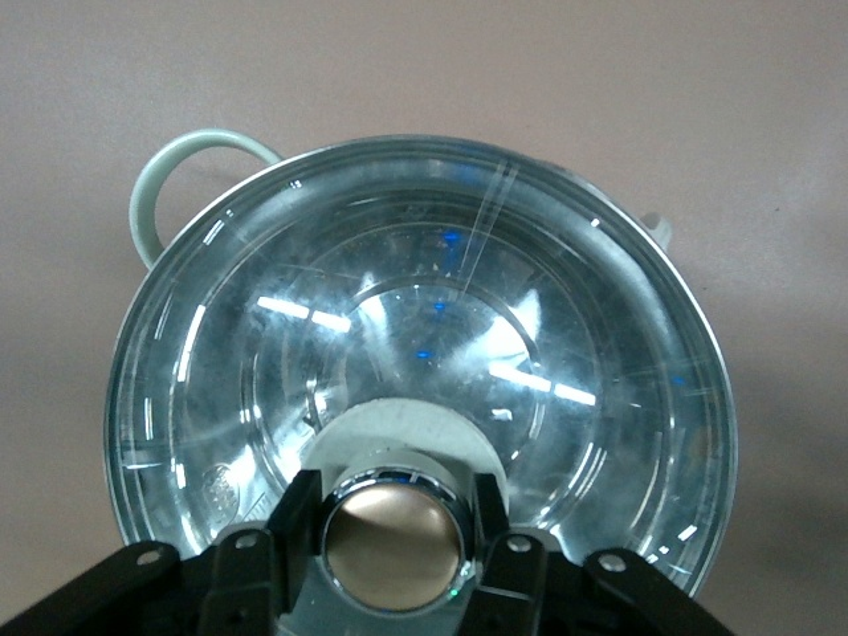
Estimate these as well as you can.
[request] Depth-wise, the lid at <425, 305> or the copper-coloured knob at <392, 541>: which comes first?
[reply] copper-coloured knob
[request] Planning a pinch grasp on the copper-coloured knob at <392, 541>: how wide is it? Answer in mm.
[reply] 35
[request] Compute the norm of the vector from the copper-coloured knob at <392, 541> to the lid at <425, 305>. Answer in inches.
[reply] 4.0
